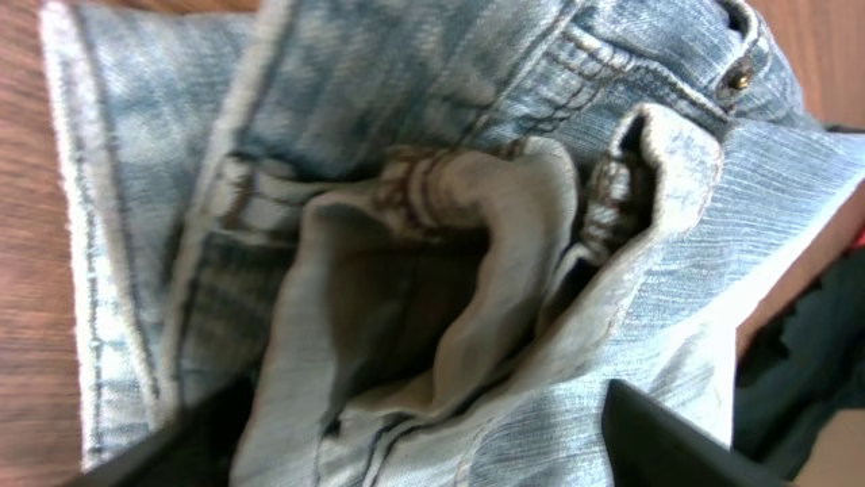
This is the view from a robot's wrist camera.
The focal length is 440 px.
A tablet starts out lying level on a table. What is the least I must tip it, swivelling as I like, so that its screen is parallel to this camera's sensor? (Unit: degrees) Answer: Approx. 44°.
